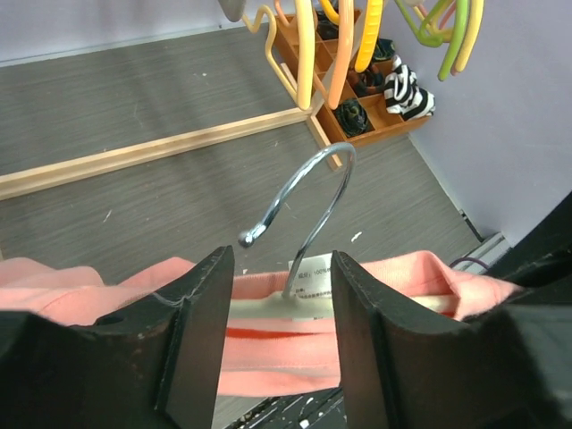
the surface at <100, 134> distance from viewpoint (metres)	0.613
estimated depth of the surface at <305, 361> (metres)	0.194
greater camera distance (the surface at <357, 300>, the surface at <63, 388>)	surface at <357, 300>
distance camera to the surface at <113, 172> (metres)	0.595
closest between the surface at <444, 291> and the surface at <539, 121>	surface at <444, 291>
straight-line distance the surface at <357, 300> to the surface at <100, 134> (metres)	0.645
